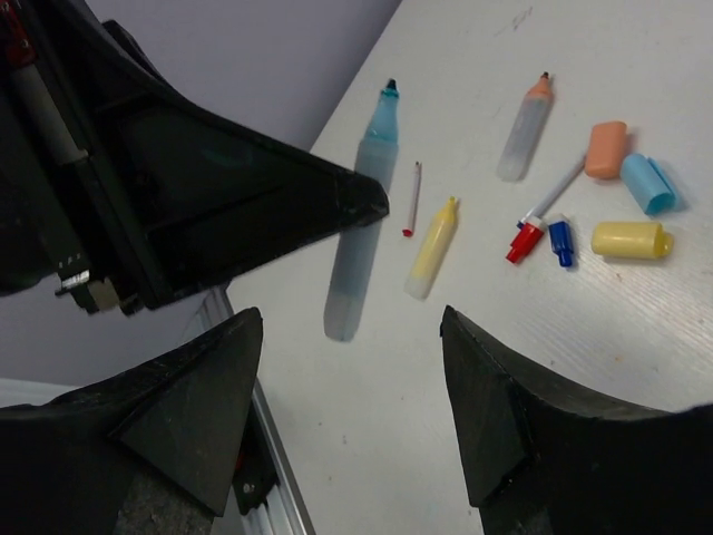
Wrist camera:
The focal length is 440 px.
Q: How far is the light blue cap @ (642,175) laterally from where the fingertips are?
(A) 7 in to the right
(B) 7 in to the left
A: (A)
Q: how far do the fingers have to go forward to get to the light blue cap @ (642,175)
(A) 6 in
(B) 13 in
A: (A)
Q: How far is the red cap @ (530,233) beyond where the jaws currently end, along the gripper axis?
(A) 6 in
(B) 4 in
(C) 11 in
A: (A)
Q: Let me know the depth of the pale blue pen.
(A) 4 in
(B) 6 in
(C) 1 in
(D) 2 in
A: (B)
Q: How big is the sideways gap from the hand to the red cap @ (530,233), and which way?
(A) 5 in to the right
(B) 5 in to the left
A: (A)
